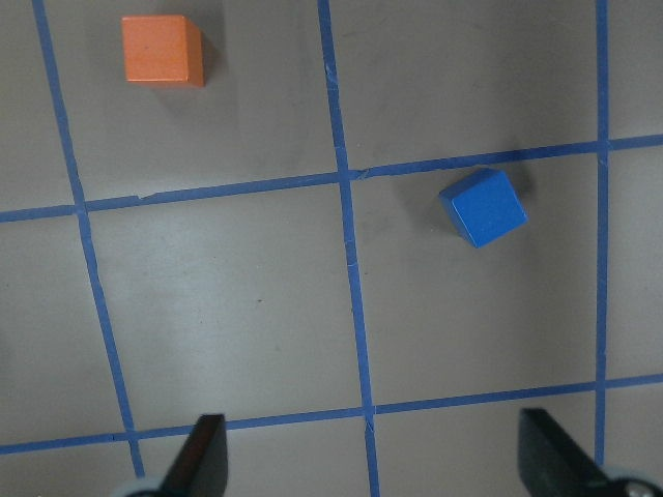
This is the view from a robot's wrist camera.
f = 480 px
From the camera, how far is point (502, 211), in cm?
About 39.8 centimetres.
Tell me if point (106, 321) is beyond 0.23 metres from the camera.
Yes.
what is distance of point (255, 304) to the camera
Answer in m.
About 0.467 metres.
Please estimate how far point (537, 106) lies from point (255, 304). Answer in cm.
About 31.7 centimetres.
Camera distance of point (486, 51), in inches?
About 16.5 inches.
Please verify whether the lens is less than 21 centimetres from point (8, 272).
No.
